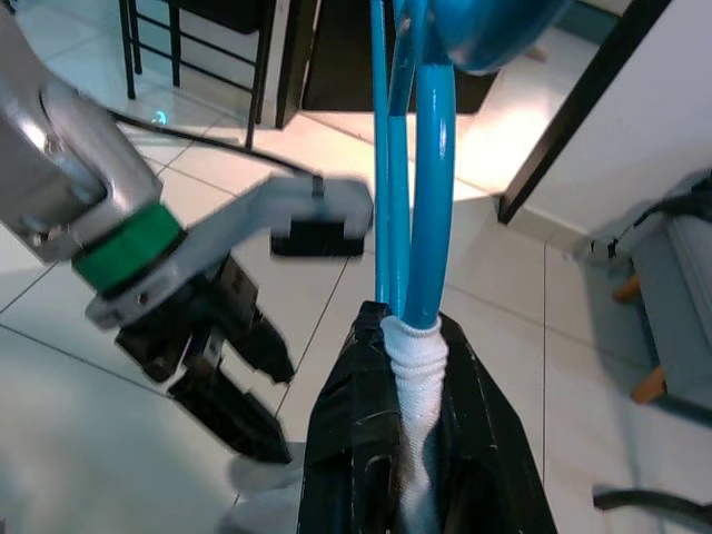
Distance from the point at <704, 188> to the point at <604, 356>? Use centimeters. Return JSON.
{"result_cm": 43.6}
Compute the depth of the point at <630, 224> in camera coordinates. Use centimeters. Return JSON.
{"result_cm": 114.0}
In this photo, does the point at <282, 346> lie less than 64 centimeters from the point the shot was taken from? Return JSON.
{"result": true}
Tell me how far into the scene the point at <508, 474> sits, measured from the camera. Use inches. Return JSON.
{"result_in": 2.4}
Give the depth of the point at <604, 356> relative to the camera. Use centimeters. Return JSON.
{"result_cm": 104.5}
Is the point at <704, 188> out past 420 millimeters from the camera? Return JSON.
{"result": true}
